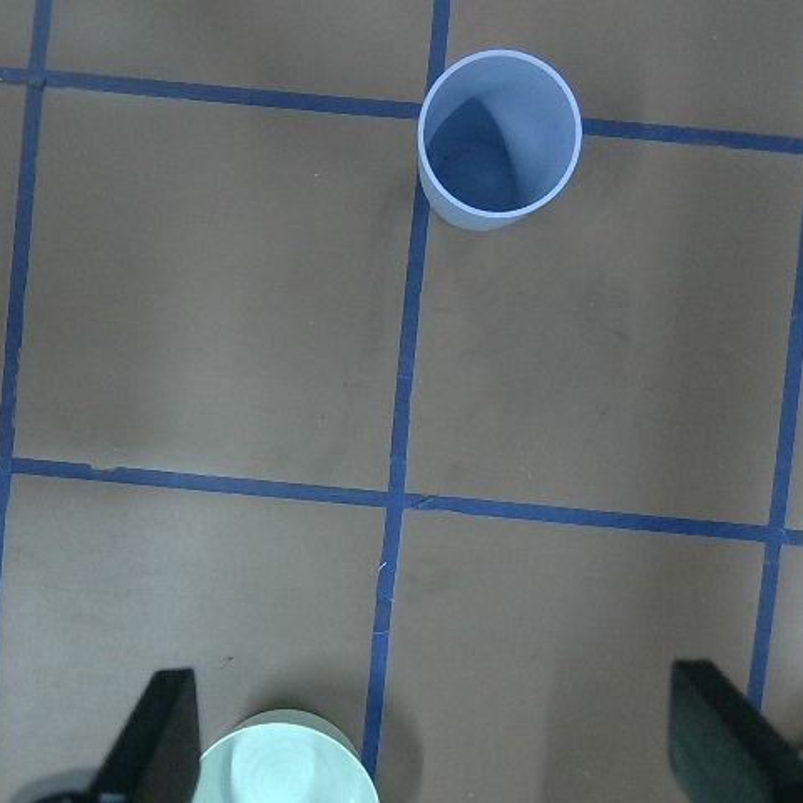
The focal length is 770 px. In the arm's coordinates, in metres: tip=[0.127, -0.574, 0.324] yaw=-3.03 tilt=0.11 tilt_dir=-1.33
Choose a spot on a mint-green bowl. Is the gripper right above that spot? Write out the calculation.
Mint-green bowl: at (281, 763)
Going straight down, the gripper lands at: (401, 503)
Offset right in the picture ≈ -0.079 m
Offset up in the picture ≈ -0.162 m
Picture right, in the arm's axes = (cos(yaw), sin(yaw)) = (cos(-3.03), sin(-3.03)) = (-0.994, -0.111)
Picture up, in the arm's axes = (-sin(yaw), cos(yaw)) = (0.111, -0.994)
Move = offset right × picture right + offset up × picture up = -0.079 × (-0.994, -0.111) + (-0.162) × (0.111, -0.994) = (0.061, 0.170) m
Target = tip + move = (0.127, -0.574) + (0.061, 0.170) = (0.188, -0.404) m
Distance to move = √(0.061² + 0.170²) = 0.181 m
Lined up (within 0.02 m)? 0.181 ≥ 0.02, so no
